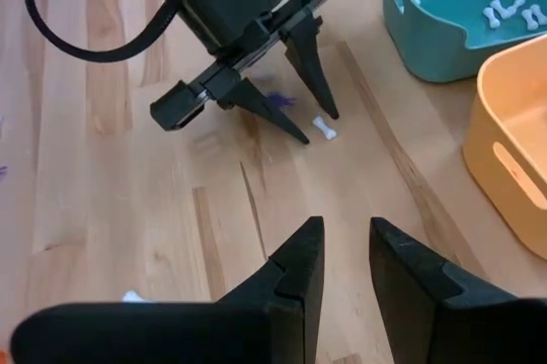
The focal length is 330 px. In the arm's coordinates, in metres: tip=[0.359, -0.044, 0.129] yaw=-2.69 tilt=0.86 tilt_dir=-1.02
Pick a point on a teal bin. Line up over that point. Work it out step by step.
Teal bin: pixel (447, 40)
Where the gripper would land: (357, 299)
Offset right in the image ~ 0.074 m
Offset up in the image ~ 0.172 m
Image right, in the arm's axes = (cos(yaw), sin(yaw)) = (cos(-2.69), sin(-2.69)) = (-0.900, -0.436)
Image up, in the arm's axes = (-sin(yaw), cos(yaw)) = (0.436, -0.900)
Move = offset right * image right + offset up * image up = 0.074 * (-0.900, -0.436) + 0.172 * (0.436, -0.900) = (0.008, -0.187) m
Goal = tip + move = (0.359, -0.044) + (0.008, -0.187) = (0.367, -0.231) m
Distance to move = sqrt(0.008**2 + (-0.187)**2) = 0.187 m
Already lined up (within 0.02 m)? 0.187 >= 0.02, so no
